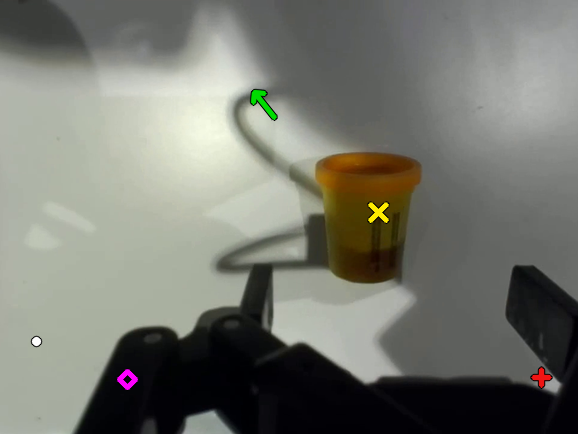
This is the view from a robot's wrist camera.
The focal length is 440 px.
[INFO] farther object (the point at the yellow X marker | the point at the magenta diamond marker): the point at the yellow X marker
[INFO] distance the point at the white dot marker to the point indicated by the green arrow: 20.2 cm
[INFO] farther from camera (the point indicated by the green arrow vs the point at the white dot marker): the point at the white dot marker
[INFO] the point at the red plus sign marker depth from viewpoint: 25.7 cm
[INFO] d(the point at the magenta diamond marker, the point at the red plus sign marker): 25.4 cm
